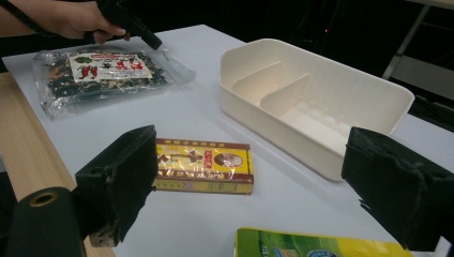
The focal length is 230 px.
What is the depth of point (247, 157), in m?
0.272
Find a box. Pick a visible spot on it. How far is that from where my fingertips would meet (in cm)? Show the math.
Where the fingertips would meet: at (244, 146), depth ~ 11.2 cm
Box: at (202, 166), depth ~ 25.7 cm
Forward = object depth - fingertip depth = 25.7 - 11.2 = 14.5 cm
Right of the fingertips ~ -3.5 cm
Down from the fingertips ~ 3.3 cm
Total distance = sqrt(forward**2 + right**2 + down**2) = sqrt(14.5**2 + (-3.5)**2 + 3.3**2) = 15.3 cm
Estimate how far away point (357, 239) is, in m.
0.217
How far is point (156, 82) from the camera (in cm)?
41.1
